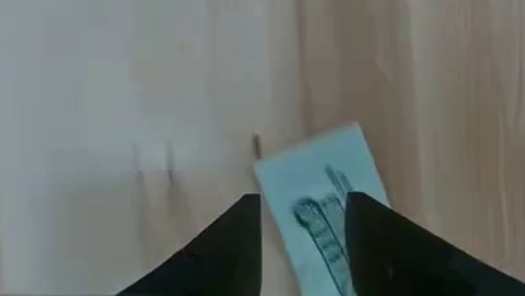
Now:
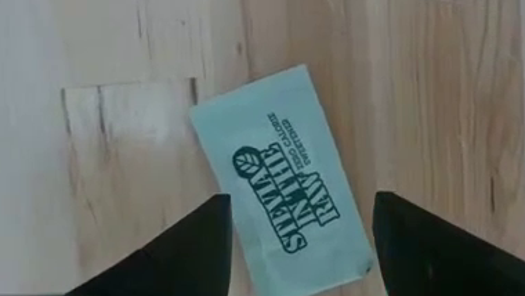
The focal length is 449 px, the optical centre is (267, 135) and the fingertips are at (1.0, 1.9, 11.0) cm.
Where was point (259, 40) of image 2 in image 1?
[317, 102]
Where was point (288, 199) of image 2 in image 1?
[344, 248]
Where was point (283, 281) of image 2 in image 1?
out of view
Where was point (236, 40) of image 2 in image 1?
[296, 100]
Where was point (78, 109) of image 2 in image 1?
[149, 160]
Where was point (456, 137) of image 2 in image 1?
[496, 191]
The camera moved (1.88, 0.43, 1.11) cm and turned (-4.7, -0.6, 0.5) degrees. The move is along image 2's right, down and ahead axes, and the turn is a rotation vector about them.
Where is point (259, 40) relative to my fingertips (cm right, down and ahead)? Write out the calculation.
Match in image 1: (317, 102)
Lens distortion: small
With the camera's turn undone = (317, 102) rotated by (4.7, 0.6, -0.5) degrees = (322, 64)
Shift in x = 322 - 259 = 63 px
Pixels from centre = 322 - 267 = 55 px
Depth = (focal length × move right - pixels from centre × move ahead) / shift = (449 × 1.88 - 55 × 1.11) / 63 = (844.12 - 61.05) / 63 = 783.07 / 63 = 12.4 cm
Right of the camera = (x - centre x) × depth / focal length = (259 - 267) × 12.4 / 449 = -0.2 cm
Down from the camera = (y - centre y) × depth / focal length = (40 - 135) × 12.4 / 449 = -2.6 cm
Offset = (right, down, depth) - fingertips = (-0.2, -2.6, 12.4) - (1.0, 1.9, 11.0) = (-1.2, -4.5, 1.4) cm
Would closing now pinch that exact spot? no
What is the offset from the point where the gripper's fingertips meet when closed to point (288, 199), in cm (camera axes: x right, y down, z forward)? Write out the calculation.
Match in image 1: (344, 248)
Lens distortion: small
With the camera's turn undone = (344, 248) rotated by (4.7, 0.6, -0.5) degrees = (348, 209)
Shift in x = 348 - 288 = 60 px
Pixels from centre = 348 - 267 = 81 px
Depth = (focal length × move right - pixels from centre × move ahead) / shift = (449 × 1.88 - 81 × 1.11) / 60 = (844.12 - 89.91) / 60 = 754.21 / 60 = 12.6 cm
Right of the camera = (x - centre x) × depth / focal length = (288 - 267) × 12.6 / 449 = 0.6 cm
Down from the camera = (y - centre y) × depth / focal length = (199 - 135) × 12.6 / 449 = 1.8 cm
Offset = (right, down, depth) - fingertips = (0.6, 1.8, 12.6) - (1.0, 1.9, 11.0) = (-0.4, -0.1, 1.6) cm
Would closing now pinch that exact spot? no
